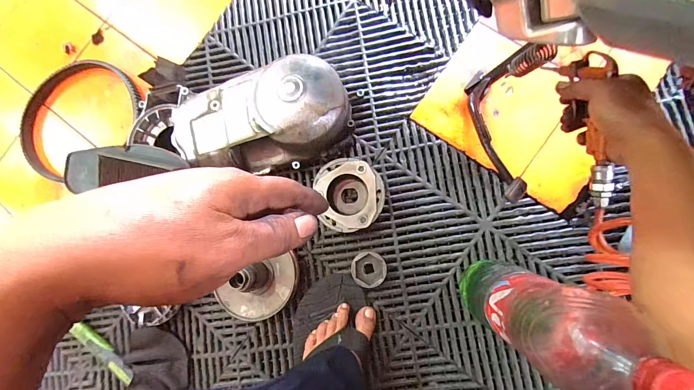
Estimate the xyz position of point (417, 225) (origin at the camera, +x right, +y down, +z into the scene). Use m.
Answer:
(0.114, 0.050, 0.526)

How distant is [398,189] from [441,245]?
11.2 cm

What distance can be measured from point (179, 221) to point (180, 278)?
0.078 feet

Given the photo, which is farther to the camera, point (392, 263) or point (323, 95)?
point (392, 263)

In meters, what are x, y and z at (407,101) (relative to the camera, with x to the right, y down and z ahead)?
(0.102, -0.159, 0.550)

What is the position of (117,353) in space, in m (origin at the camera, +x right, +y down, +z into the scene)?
(-0.384, 0.264, 0.543)

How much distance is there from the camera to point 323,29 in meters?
0.583

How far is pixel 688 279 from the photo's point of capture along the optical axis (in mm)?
245

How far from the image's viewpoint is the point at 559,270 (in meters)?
0.483

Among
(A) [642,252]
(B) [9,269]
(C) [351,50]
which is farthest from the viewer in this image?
(C) [351,50]

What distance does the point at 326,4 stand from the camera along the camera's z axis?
1.920 ft

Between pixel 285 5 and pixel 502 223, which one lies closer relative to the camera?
pixel 502 223

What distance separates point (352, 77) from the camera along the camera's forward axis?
0.568 m

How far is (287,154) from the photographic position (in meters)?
0.531

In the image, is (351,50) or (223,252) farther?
(351,50)

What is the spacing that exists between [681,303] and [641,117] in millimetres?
179

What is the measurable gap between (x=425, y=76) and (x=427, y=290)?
0.356 meters

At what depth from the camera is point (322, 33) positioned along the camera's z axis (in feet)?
1.910

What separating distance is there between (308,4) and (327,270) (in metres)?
0.474

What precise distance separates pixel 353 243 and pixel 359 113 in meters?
0.219

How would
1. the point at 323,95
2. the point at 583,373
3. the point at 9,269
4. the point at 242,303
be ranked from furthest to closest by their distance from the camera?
the point at 242,303, the point at 323,95, the point at 583,373, the point at 9,269

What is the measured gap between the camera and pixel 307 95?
46.4 centimetres

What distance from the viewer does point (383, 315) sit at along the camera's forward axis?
51.2cm
